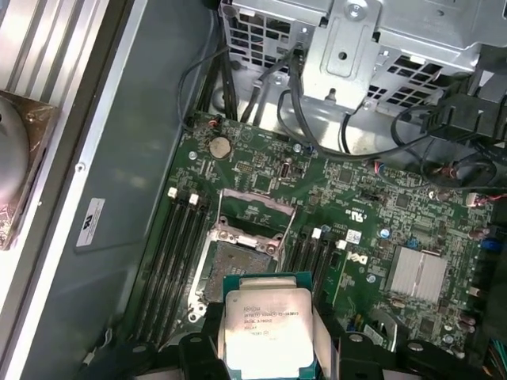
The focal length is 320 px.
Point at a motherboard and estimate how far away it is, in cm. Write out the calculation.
Position in the image: (404, 247)
Edges: (203, 217), (476, 257)
Size in the image = √((476 - 203)² + (257 - 217)²) = 276 px
True size ≈ 25.9 cm
Distance from the camera = focal length × true size / size in the image = 320 × 25.9 / 276 = 30.0 cm
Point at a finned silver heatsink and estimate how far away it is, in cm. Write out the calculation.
Position in the image: (417, 272)
Edges: (391, 267), (442, 282)
Size in the image = √((442 - 391)² + (282 - 267)²) = 53 px
True size ≈ 4.7 cm
Distance from the camera = focal length × true size / size in the image = 320 × 4.7 / 53 = 28.4 cm
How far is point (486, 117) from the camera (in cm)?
22.6
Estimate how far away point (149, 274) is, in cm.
29.1
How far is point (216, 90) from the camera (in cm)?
32.4
